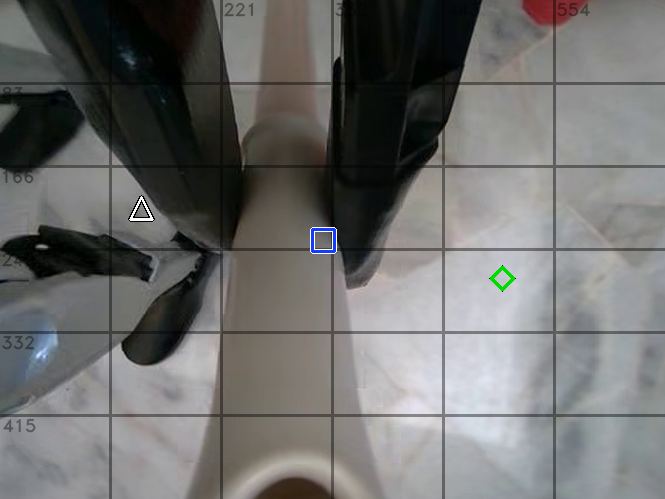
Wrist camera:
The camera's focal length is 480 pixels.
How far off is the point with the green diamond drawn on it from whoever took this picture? approx. 641 mm
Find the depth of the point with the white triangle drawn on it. approx. 634 mm
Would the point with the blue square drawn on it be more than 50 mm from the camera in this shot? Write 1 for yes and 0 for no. 1
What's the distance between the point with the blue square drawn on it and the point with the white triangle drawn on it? approx. 611 mm
